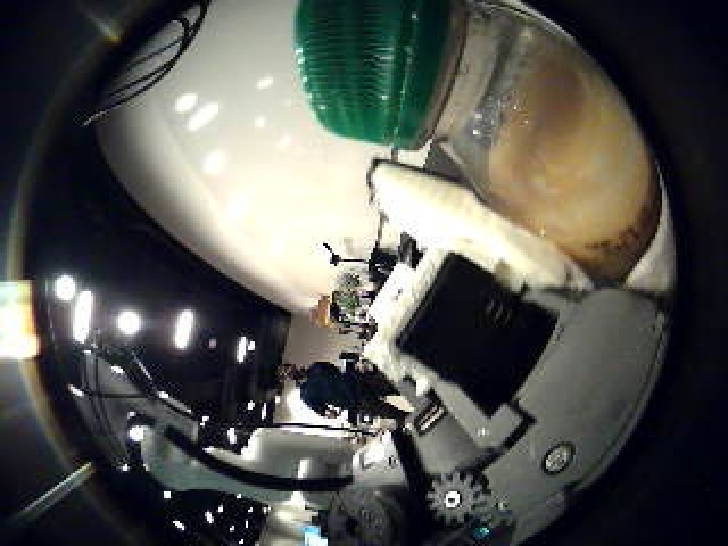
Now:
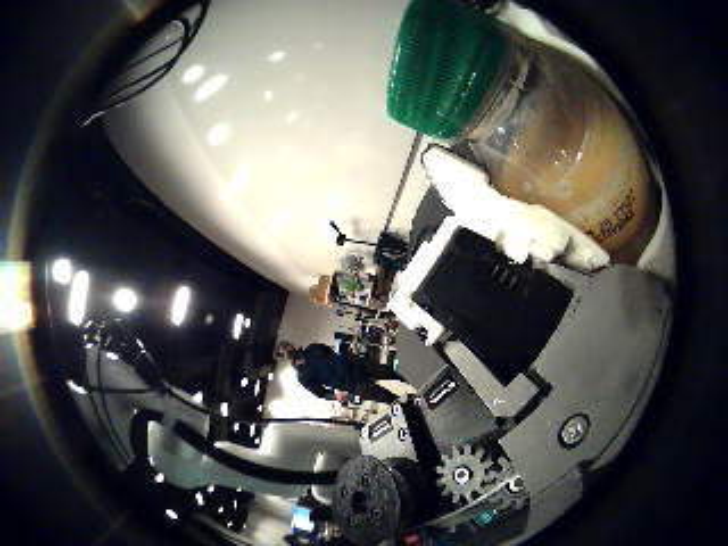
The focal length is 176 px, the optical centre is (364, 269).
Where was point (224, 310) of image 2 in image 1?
[227, 333]
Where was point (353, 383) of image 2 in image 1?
[356, 401]
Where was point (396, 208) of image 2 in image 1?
[385, 223]
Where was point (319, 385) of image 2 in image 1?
[322, 403]
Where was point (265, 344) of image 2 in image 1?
[269, 366]
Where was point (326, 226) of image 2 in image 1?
[320, 247]
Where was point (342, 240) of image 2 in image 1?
[335, 260]
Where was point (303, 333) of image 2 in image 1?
[307, 353]
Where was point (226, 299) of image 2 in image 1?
[228, 321]
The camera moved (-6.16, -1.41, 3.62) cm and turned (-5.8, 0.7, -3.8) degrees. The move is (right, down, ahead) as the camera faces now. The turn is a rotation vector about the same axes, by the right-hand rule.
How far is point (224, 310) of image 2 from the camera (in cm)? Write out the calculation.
Match in image 1: (227, 333)
Lens distortion: too large to triangulate
Depth ~ 310.1 cm
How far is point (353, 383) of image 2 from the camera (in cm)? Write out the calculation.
Match in image 1: (356, 401)
Lens distortion: too large to triangulate
Depth ~ 154.4 cm
